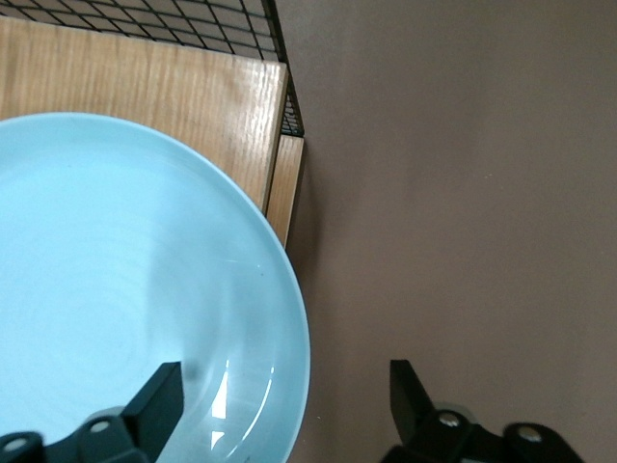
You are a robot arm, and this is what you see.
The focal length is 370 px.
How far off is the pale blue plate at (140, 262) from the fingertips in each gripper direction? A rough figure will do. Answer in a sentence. In the tool frame, the pale blue plate at (140, 262) is offset from the fingertips by 6 cm left, 5 cm up and 1 cm back.
